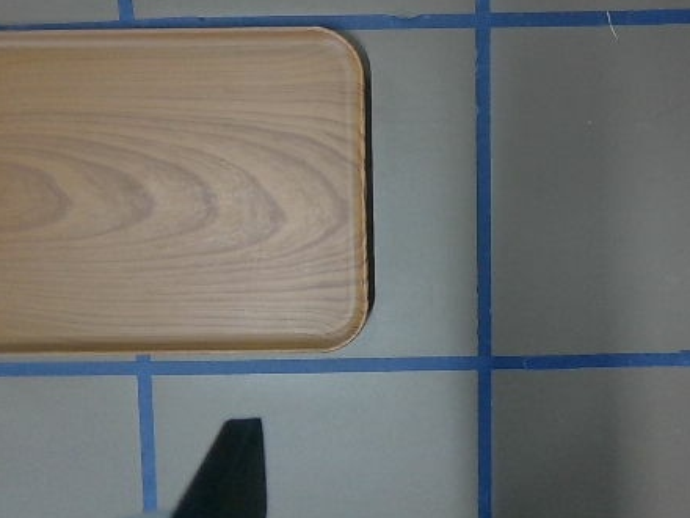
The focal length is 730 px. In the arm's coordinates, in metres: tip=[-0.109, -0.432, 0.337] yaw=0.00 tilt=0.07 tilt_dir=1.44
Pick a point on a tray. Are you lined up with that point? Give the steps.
Tray: pixel (135, 190)
Going straight down, the gripper lands at: (442, 233)
Error right in the picture: about -0.213 m
Error up in the picture: about 0.033 m
Picture right, in the arm's axes = (cos(yaw), sin(yaw)) = (cos(0.00), sin(0.00)) = (1.000, 0.000)
Picture up, in the arm's axes = (-sin(yaw), cos(yaw)) = (0.000, 1.000)
Move = error right * picture right + error up * picture up = -0.213 * (1.000, 0.000) + 0.033 * (0.000, 1.000) = (-0.213, 0.033) m
New position = tip + move = (-0.109, -0.432) + (-0.213, 0.033) = (-0.322, -0.399) m
Length of the move = sqrt((-0.213)^2 + 0.033^2) = 0.216 m
Lined up (within 0.02 m)? 0.216 >= 0.02, so no
